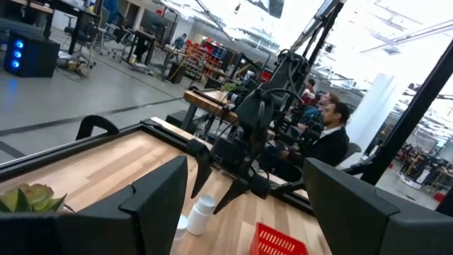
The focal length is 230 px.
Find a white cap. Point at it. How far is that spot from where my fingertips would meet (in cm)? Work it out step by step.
Where the fingertips would meet: pixel (249, 169), depth ≈ 11.0 cm
White cap: pixel (207, 201), depth ≈ 44.1 cm
Forward = object depth − fingertip depth = 44.1 − 11.0 = 33.1 cm
Right of the fingertips ≈ -5.0 cm
Down from the fingertips ≈ 11.9 cm
Distance = √(forward² + right² + down²) = √(33.1² + (-5.0)² + 11.9²) = 35.5 cm
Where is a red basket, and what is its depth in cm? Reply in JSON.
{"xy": [271, 243], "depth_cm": 45.9}
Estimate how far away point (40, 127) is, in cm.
206.7
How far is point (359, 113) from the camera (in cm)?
394.7
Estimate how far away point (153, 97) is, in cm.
431.0
